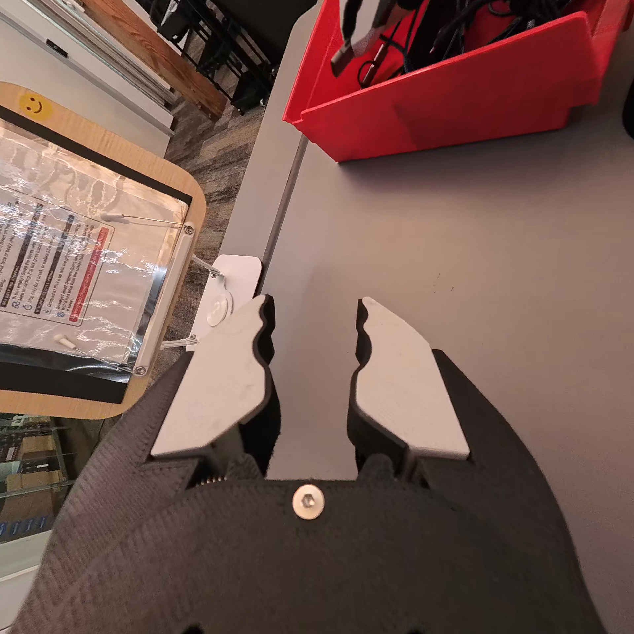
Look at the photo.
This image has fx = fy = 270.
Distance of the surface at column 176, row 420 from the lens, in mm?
69 millimeters

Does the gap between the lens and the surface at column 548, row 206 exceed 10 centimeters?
yes

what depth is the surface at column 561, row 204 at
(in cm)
22.7 centimeters

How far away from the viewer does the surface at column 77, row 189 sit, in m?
0.303 meters

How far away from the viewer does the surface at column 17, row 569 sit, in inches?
84.6 inches

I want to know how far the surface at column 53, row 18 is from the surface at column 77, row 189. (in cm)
471.0 centimeters

